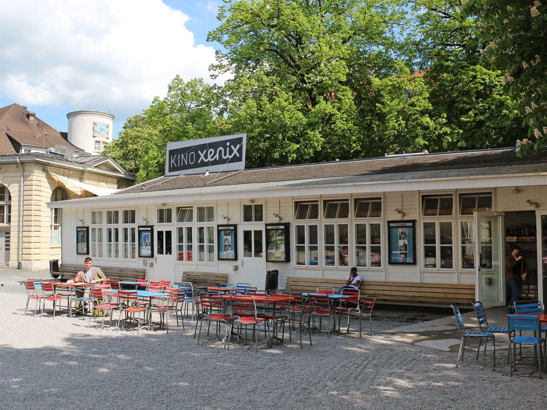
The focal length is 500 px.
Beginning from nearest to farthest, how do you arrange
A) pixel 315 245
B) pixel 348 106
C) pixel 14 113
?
pixel 315 245, pixel 348 106, pixel 14 113

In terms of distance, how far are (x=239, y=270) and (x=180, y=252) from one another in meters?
2.55

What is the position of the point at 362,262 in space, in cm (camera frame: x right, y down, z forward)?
(234, 151, 1308)

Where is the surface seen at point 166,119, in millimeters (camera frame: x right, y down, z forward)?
(-5768, -4648, 26796)

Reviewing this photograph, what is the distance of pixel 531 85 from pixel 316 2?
2065 centimetres

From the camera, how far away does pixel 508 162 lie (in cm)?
1219

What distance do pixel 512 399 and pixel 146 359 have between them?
200 inches

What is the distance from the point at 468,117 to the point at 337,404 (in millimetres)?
18571

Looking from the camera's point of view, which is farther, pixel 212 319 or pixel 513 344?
pixel 212 319

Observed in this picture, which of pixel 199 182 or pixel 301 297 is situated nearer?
pixel 301 297

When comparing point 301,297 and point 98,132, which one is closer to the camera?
point 301,297

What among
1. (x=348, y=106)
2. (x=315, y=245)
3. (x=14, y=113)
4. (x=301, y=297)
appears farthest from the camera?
(x=14, y=113)

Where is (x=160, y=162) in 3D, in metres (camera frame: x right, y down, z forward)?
(-6.30, -2.35, 27.67)

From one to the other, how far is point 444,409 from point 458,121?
19.0 metres

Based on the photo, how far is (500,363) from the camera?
7132mm

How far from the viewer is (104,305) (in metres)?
10.7

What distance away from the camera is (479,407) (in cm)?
538

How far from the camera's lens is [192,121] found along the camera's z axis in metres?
27.3

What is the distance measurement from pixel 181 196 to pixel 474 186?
28.1ft

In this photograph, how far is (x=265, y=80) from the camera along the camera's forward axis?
24.3m

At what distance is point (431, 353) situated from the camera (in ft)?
25.6

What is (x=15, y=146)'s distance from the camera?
33.3 meters

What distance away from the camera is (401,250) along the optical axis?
12.5 metres
